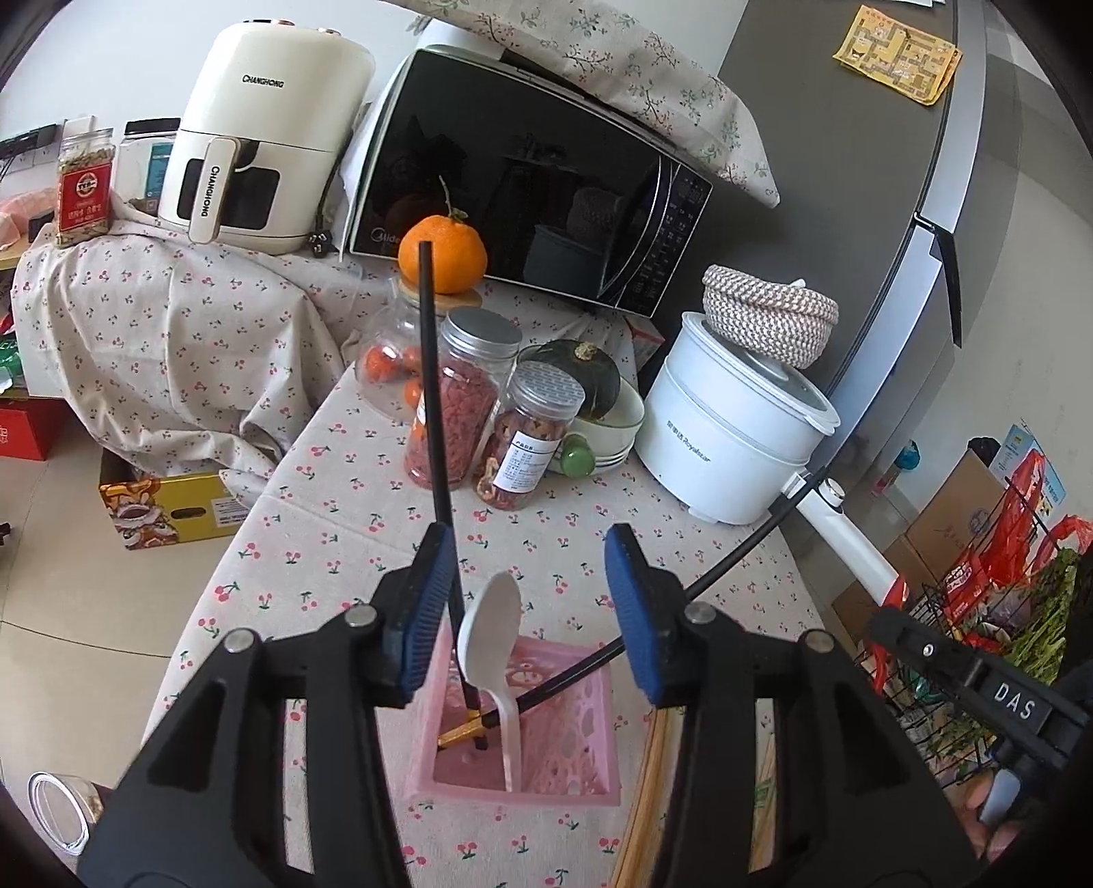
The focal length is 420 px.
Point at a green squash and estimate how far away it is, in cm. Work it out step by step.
Position in the image: (586, 362)
Endpoints: (548, 342), (614, 404)
Size in pixels = sqrt((614 - 548)**2 + (404 - 342)**2) = 91 px
True size ~ 9.5 cm
Distance from the camera = focal length * true size / size in pixels = 420 * 9.5 / 91 = 43.8 cm
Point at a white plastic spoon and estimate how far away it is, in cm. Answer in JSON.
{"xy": [491, 621], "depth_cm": 13.9}
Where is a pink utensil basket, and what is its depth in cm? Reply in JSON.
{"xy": [567, 738], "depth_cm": 15.8}
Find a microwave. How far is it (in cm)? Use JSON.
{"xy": [582, 205], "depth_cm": 46.8}
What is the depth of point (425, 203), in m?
0.401
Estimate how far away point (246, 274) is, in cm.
37.6
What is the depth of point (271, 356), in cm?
43.3
